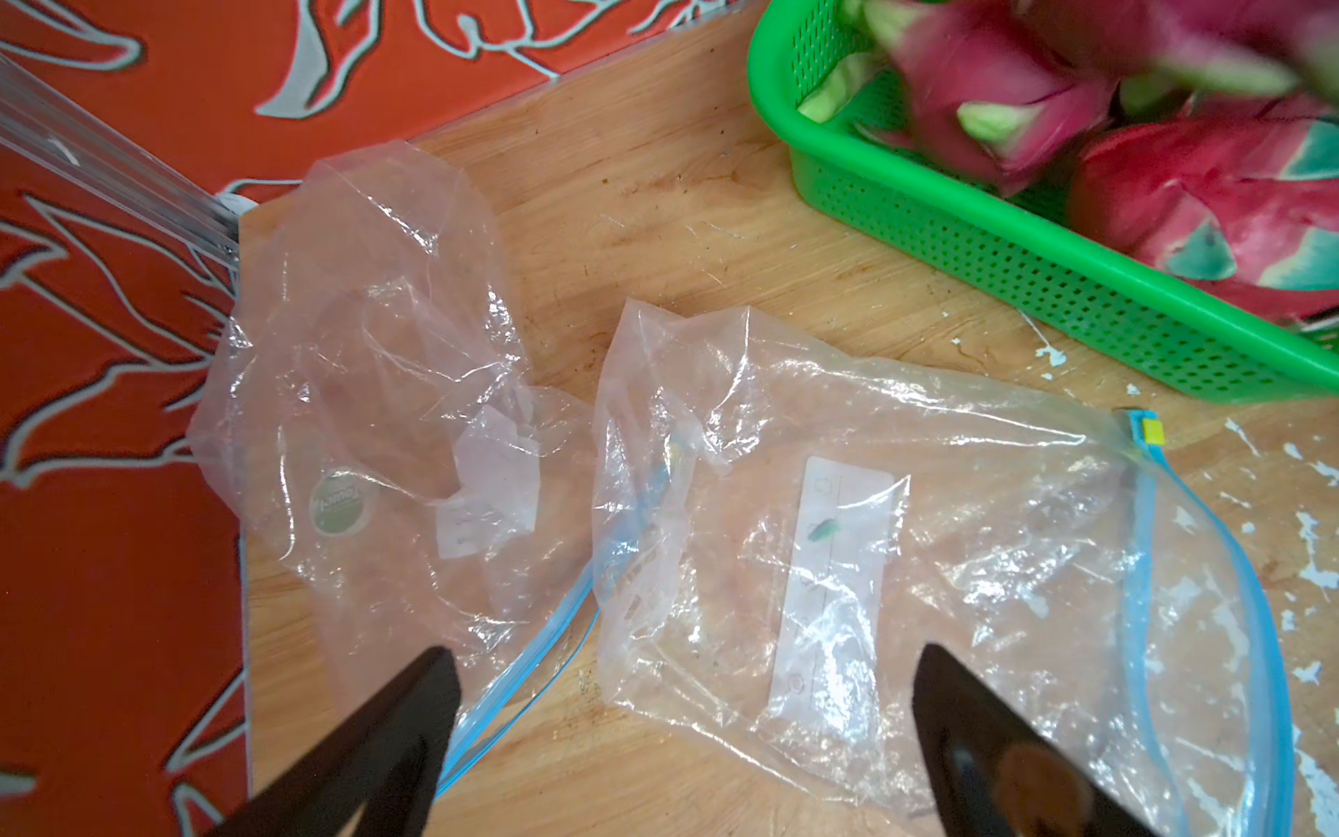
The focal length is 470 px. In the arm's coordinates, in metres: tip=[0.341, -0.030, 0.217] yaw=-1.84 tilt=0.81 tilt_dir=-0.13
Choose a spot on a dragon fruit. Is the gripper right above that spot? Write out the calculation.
Dragon fruit: pixel (1211, 199)
Where the gripper would land: (727, 609)
Gap right in the image ≈ 0.234 m
Gap up in the image ≈ 0.170 m
Image right, in the arm's axes = (cos(yaw), sin(yaw)) = (cos(-1.84), sin(-1.84)) = (-0.266, -0.964)
Image up, in the arm's axes = (-sin(yaw), cos(yaw)) = (0.964, -0.266)
Move = gap right × image right + gap up × image up = 0.234 × (-0.266, -0.964) + 0.170 × (0.964, -0.266) = (0.102, -0.271) m
New position = tip + move = (0.341, -0.030) + (0.102, -0.271) = (0.443, -0.301) m
Distance to move = √(0.102² + (-0.271)²) = 0.290 m
Lined up (within 0.02 m)? 0.290 ≥ 0.02, so no
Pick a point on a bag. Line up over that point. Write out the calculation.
Bag: pixel (844, 510)
Where the gripper would land: (727, 609)
Gap right in the image ≈ 0.072 m
Gap up in the image ≈ 0.053 m
Image right, in the arm's axes = (cos(yaw), sin(yaw)) = (cos(-1.84), sin(-1.84)) = (-0.266, -0.964)
Image up, in the arm's axes = (-sin(yaw), cos(yaw)) = (0.964, -0.266)
Move = gap right × image right + gap up × image up = 0.072 × (-0.266, -0.964) + 0.053 × (0.964, -0.266) = (0.032, -0.084) m
New position = tip + move = (0.341, -0.030) + (0.032, -0.084) = (0.373, -0.114) m
Distance to move = √(0.032² + (-0.084)²) = 0.090 m
Lined up before the move (within 0.02 m)? 0.090 ≥ 0.02, so no
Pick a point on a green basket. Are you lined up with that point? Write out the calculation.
Green basket: pixel (1188, 323)
Where the gripper would land: (727, 609)
Gap right in the image ≈ 0.212 m
Gap up in the image ≈ 0.116 m
Image right, in the arm's axes = (cos(yaw), sin(yaw)) = (cos(-1.84), sin(-1.84)) = (-0.266, -0.964)
Image up, in the arm's axes = (-sin(yaw), cos(yaw)) = (0.964, -0.266)
Move = gap right × image right + gap up × image up = 0.212 × (-0.266, -0.964) + 0.116 × (0.964, -0.266) = (0.055, -0.235) m
New position = tip + move = (0.341, -0.030) + (0.055, -0.235) = (0.396, -0.265) m
Distance to move = √(0.055² + (-0.235)²) = 0.241 m
Lined up (within 0.02 m)? 0.241 ≥ 0.02, so no
